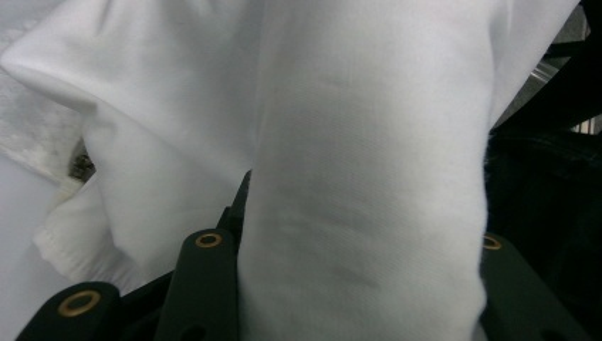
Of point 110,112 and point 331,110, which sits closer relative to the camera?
point 331,110

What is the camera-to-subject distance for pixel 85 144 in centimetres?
11.9

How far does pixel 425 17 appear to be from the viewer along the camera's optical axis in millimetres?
64

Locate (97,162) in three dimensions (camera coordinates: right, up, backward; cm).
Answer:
(-7.9, 0.3, -11.8)

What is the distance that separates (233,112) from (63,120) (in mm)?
71

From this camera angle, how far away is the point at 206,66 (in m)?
0.14

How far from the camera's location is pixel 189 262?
75mm

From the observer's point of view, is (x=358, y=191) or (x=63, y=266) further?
(x=63, y=266)

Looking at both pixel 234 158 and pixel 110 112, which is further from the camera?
pixel 234 158

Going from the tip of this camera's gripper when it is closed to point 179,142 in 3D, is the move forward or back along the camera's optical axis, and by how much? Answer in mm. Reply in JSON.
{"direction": "forward", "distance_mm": 27}

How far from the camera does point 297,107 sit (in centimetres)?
6.9

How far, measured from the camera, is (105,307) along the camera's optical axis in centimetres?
6.2

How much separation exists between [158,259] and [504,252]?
122 mm

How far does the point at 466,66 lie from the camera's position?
68 mm

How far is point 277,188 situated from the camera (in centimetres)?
7.1

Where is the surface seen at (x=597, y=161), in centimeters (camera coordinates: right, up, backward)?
(24.6, 0.8, -25.5)

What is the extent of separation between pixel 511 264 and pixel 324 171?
2.01 inches

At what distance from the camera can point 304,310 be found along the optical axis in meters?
0.06

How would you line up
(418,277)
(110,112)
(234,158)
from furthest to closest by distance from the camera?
(234,158)
(110,112)
(418,277)

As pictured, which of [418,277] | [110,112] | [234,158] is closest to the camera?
[418,277]

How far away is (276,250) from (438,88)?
0.05 m

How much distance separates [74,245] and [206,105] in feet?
0.26

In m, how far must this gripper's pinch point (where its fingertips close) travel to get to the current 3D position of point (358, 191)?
0.05

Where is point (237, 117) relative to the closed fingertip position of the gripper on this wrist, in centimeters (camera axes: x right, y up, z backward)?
(-4.0, 3.3, -3.4)

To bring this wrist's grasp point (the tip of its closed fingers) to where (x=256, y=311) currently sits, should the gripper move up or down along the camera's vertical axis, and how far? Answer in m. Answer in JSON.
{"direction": "down", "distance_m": 0.023}

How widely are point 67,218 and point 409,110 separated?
133 millimetres

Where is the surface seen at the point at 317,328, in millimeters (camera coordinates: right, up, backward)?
(3, -31, -60)
